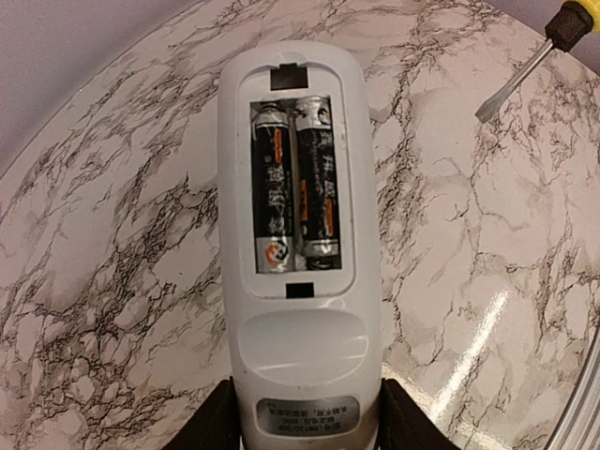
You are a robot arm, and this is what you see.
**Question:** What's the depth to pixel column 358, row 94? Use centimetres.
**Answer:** Estimated at 8.2 cm.

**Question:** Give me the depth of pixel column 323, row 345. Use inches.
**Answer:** About 3.0 in.

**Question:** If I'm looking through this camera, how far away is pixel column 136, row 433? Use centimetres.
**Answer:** Depth: 20.3 cm.

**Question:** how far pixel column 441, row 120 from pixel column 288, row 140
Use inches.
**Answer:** Best guess: 11.4 in.

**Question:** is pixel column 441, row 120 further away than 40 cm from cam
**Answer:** no

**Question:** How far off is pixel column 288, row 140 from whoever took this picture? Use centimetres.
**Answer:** About 7.9 cm from the camera.

